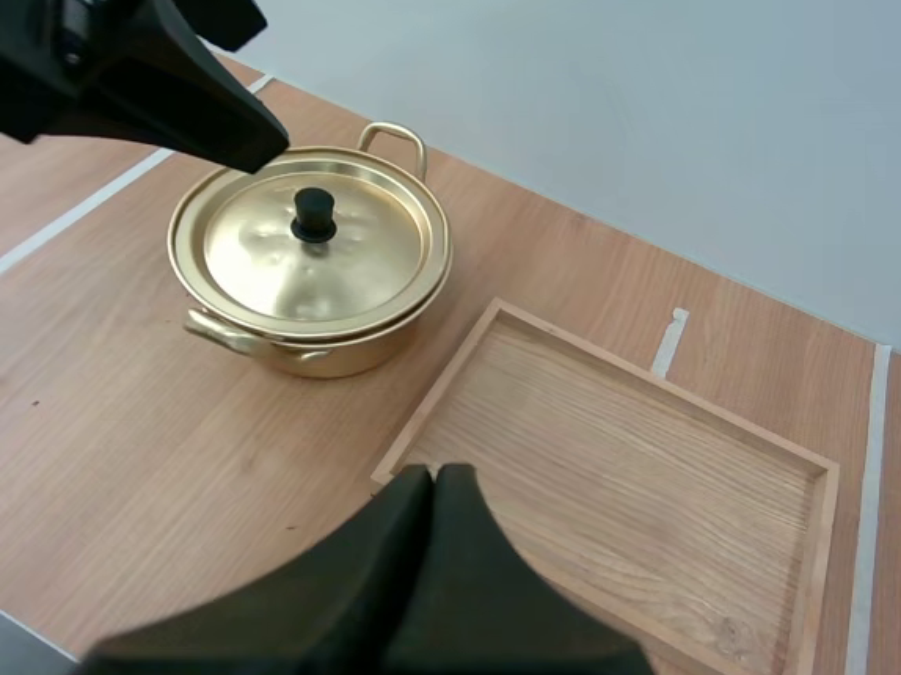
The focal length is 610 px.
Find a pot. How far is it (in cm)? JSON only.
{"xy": [314, 336], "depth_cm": 33.4}
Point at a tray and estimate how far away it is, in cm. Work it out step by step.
Position in the image: (622, 477)
Edge pixels: (422, 404), (820, 603)
Size in pixels = √((820 − 422)² + (603 − 404)²) = 445 px
Actual size ≈ 25.7 cm
Depth = focal length × actual size ÷ size in pixels = 610 × 25.7 ÷ 445 = 35.2 cm
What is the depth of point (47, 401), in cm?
36.8
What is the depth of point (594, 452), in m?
0.393
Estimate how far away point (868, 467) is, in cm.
42.6
